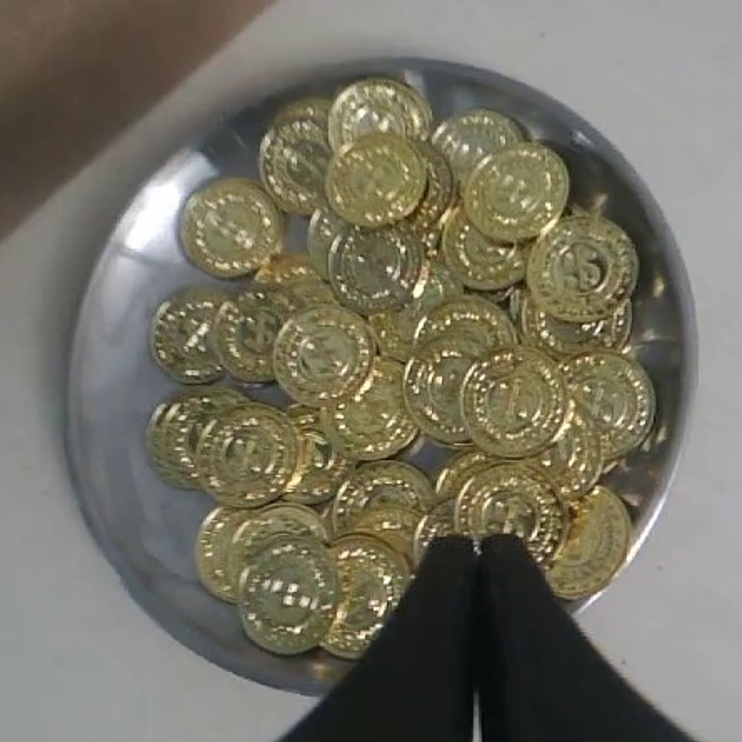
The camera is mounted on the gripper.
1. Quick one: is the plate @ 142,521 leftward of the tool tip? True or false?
true
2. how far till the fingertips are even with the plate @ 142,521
13.1 cm
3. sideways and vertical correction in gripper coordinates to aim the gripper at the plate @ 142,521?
left: 10.3 cm / down: 6.7 cm
